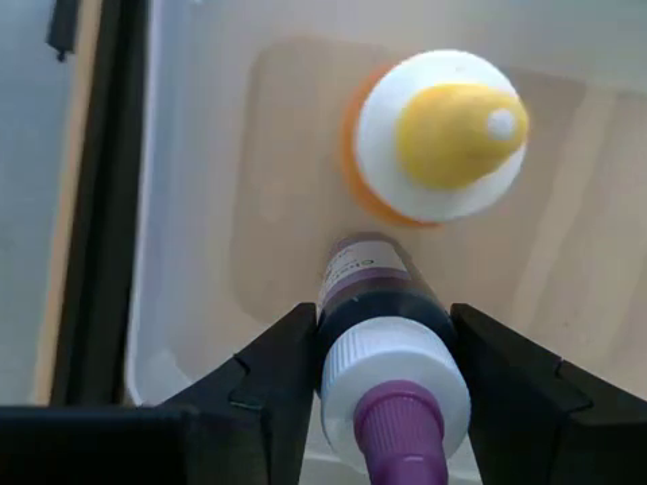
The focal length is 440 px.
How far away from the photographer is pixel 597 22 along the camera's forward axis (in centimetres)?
14.9

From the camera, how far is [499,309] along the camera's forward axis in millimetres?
171

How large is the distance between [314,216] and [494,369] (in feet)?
0.333

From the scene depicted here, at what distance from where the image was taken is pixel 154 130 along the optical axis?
0.515 feet

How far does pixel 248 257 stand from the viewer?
0.558 ft

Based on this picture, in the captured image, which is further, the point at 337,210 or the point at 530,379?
the point at 337,210

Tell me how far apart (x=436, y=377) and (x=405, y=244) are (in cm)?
9.6

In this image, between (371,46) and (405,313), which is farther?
(371,46)

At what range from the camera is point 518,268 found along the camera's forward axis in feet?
0.549

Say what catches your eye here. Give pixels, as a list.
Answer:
- clear plastic bin (196, 202)

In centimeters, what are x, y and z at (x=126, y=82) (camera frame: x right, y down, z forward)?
(-6.6, -5.3, 14.7)

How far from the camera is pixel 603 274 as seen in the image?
0.166 metres

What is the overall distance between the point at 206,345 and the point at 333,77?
115mm

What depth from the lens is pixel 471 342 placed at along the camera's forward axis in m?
0.086

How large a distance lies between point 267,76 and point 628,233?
0.149m

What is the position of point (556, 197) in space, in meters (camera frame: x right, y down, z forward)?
(0.088, -0.017, 0.162)

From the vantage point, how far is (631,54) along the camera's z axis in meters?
0.151

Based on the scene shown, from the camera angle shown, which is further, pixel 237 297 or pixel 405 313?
pixel 237 297
